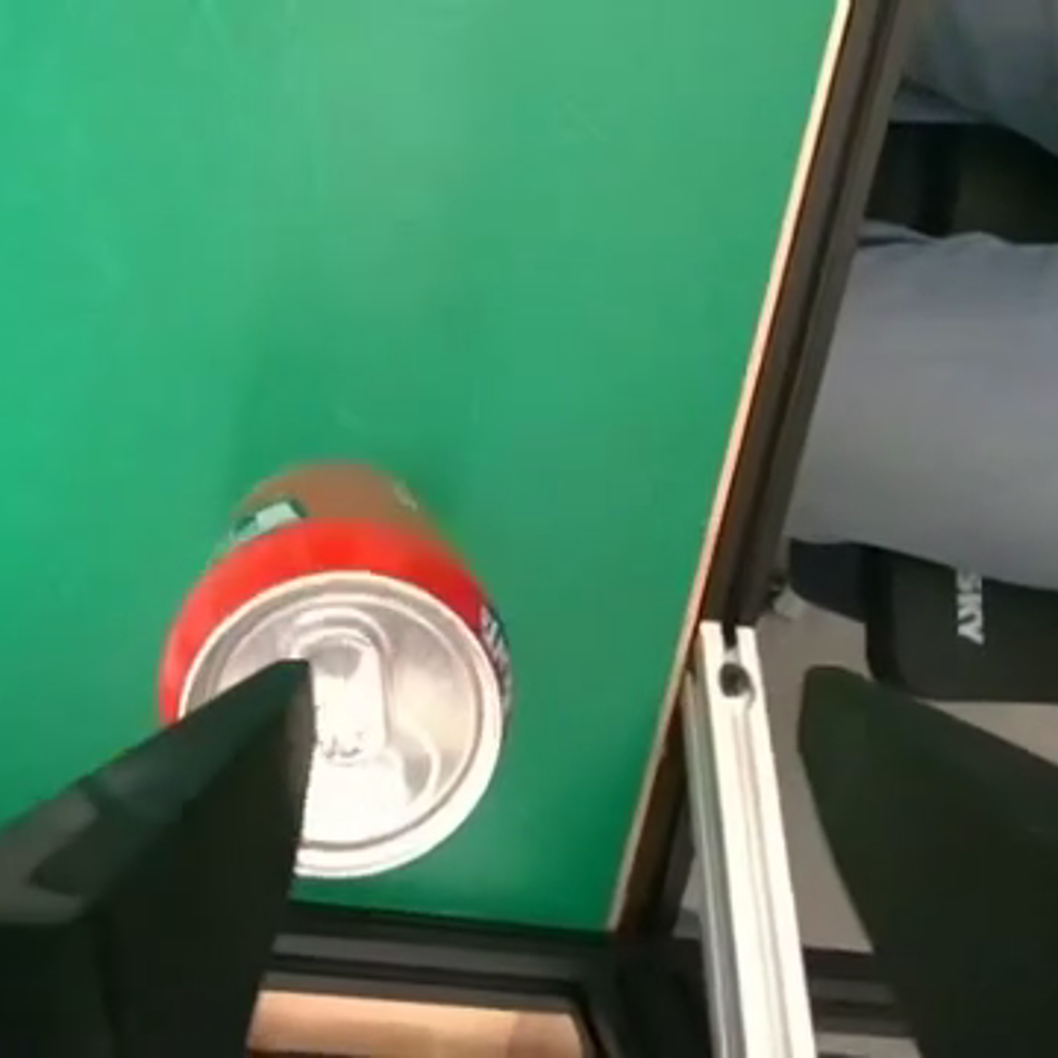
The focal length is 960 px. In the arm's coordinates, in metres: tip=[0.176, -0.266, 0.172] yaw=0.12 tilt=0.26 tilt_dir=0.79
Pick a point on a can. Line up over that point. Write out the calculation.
Can: pixel (336, 586)
Where the gripper would land: (463, 587)
Gap right in the image ≈ -0.022 m
Gap up in the image ≈ 0.003 m
Image right, in the arm's axes = (cos(yaw), sin(yaw)) = (cos(0.12), sin(0.12)) = (0.993, 0.120)
Image up, in the arm's axes = (-sin(yaw), cos(yaw)) = (-0.120, 0.993)
Move = gap right × image right + gap up × image up = -0.022 × (0.993, 0.120) + 0.003 × (-0.120, 0.993) = (-0.022, 0.000) m
New position = tip + move = (0.176, -0.266) + (-0.022, 0.000) = (0.154, -0.266) m
Distance to move = √((-0.022)² + 0.000²) = 0.022 m
Lined up before moving (within 0.02 m)? 0.022 ≥ 0.02, so no
